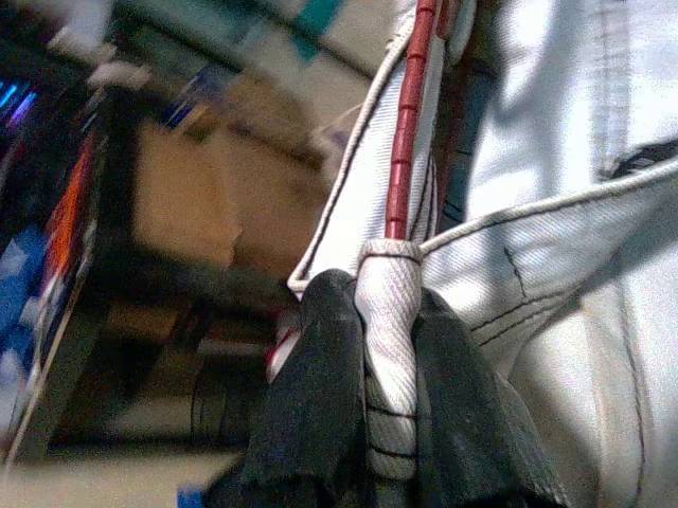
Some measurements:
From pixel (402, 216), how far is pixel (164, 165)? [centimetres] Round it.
103 centimetres
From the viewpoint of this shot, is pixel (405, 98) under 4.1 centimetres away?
no
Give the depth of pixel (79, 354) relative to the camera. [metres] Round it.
0.79 metres
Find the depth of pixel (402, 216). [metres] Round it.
0.08 metres
